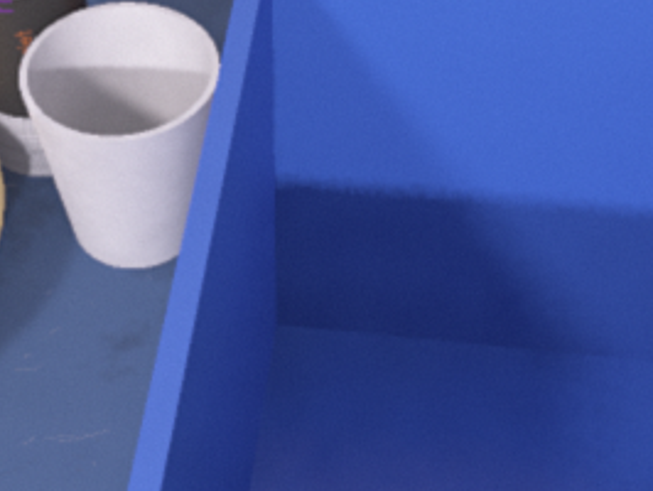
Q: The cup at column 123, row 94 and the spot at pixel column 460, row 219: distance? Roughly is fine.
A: 7 inches
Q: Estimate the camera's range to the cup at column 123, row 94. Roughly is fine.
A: 28 inches
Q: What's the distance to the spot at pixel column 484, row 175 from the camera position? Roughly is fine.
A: 24 inches
